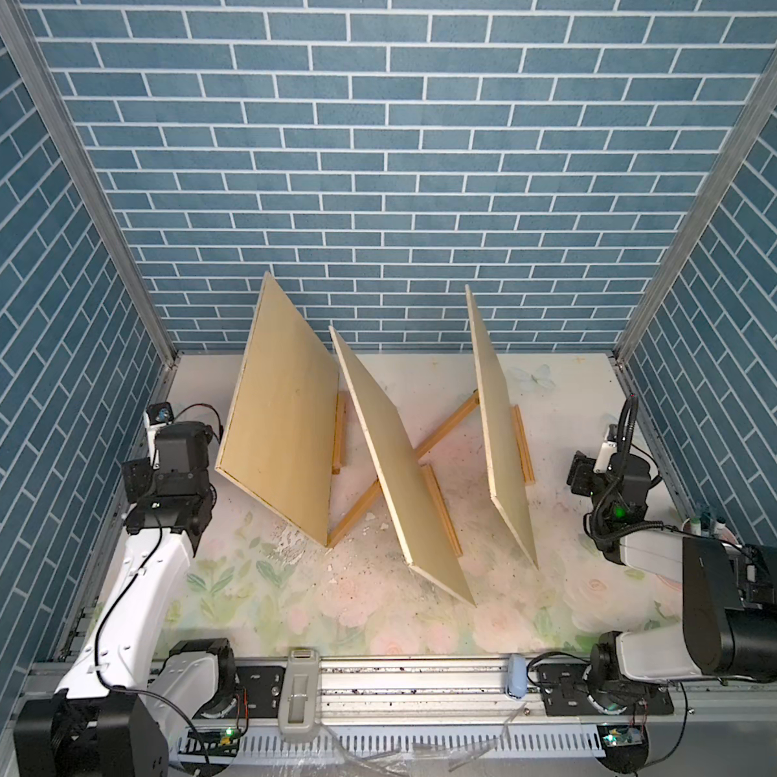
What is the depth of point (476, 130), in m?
0.850
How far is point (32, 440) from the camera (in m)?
0.777
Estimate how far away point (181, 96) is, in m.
0.806
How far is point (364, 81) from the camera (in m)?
0.790
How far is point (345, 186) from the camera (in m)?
0.925
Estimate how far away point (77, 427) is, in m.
0.890
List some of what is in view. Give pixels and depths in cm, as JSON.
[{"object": "middle wooden easel", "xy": [337, 463], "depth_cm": 96.6}]
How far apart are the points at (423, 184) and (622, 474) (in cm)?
63.3
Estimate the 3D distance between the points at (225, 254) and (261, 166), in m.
0.223
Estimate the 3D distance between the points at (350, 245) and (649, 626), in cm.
92.0
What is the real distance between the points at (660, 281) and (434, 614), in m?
0.880
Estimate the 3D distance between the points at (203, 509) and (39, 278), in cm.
52.6
